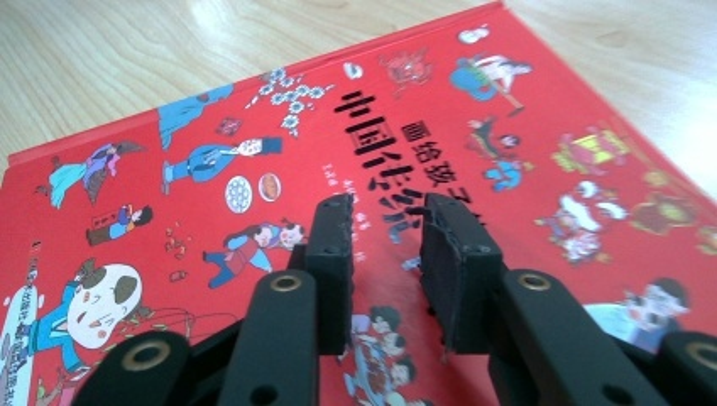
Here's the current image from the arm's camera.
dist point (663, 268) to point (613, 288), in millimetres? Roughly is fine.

17 millimeters

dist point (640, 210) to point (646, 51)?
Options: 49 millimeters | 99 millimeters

99 millimeters

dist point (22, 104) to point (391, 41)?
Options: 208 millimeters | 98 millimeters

208 millimeters

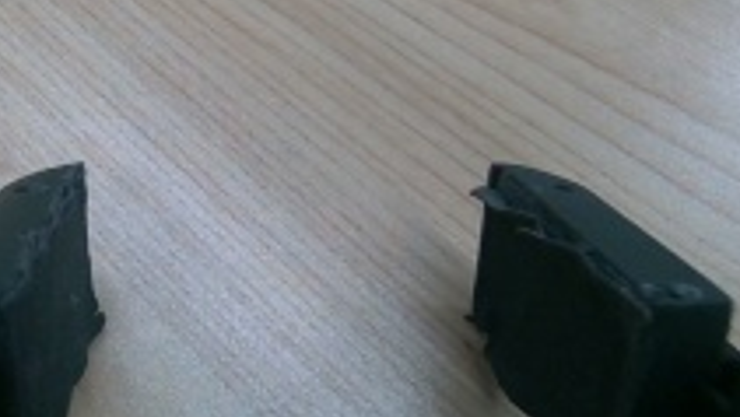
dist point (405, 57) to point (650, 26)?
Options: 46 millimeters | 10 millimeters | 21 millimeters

46 millimeters

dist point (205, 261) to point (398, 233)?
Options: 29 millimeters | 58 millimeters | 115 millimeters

29 millimeters

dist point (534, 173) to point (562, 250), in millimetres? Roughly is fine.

16 millimeters

